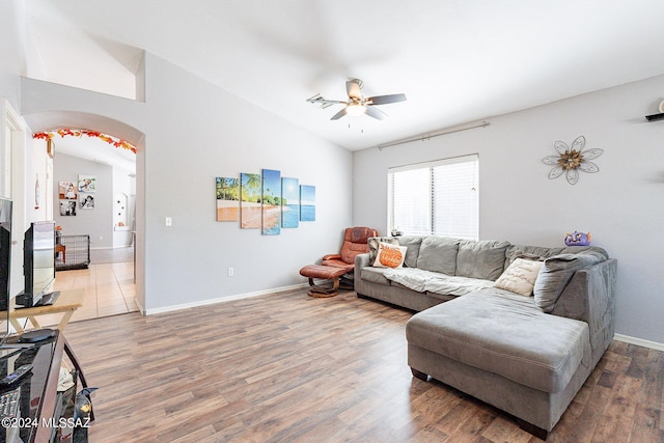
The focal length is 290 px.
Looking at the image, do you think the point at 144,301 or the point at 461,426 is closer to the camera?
the point at 461,426

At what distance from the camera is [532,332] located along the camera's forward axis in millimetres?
1892

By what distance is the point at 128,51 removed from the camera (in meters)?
3.65

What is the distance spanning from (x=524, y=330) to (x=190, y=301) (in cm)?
379

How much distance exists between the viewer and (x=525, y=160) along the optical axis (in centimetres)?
363

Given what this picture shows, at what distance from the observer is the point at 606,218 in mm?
3039

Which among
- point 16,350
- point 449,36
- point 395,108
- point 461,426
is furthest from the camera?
point 395,108

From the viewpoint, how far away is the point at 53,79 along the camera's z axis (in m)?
4.74

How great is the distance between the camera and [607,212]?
3.04 metres

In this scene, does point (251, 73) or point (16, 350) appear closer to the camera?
point (16, 350)

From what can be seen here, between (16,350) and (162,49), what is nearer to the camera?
(16,350)

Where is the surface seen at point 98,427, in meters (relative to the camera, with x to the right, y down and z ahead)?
(-1.37, 1.21, 1.72)

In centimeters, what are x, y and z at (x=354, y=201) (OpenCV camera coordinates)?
(46, -40, 598)

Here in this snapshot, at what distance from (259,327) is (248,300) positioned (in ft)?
3.68

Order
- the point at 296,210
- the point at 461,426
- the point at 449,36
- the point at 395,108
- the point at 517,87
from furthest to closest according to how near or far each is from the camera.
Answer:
the point at 296,210, the point at 395,108, the point at 517,87, the point at 449,36, the point at 461,426

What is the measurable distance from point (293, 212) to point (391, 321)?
7.96ft

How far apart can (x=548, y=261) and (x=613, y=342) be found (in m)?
1.46

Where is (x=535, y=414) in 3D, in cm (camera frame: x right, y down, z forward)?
(116, 109, 166)

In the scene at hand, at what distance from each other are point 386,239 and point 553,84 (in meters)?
2.81

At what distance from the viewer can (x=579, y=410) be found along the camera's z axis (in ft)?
6.25

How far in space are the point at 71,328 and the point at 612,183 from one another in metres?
5.94

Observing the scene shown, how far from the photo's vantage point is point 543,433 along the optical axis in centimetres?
166

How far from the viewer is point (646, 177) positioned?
282cm
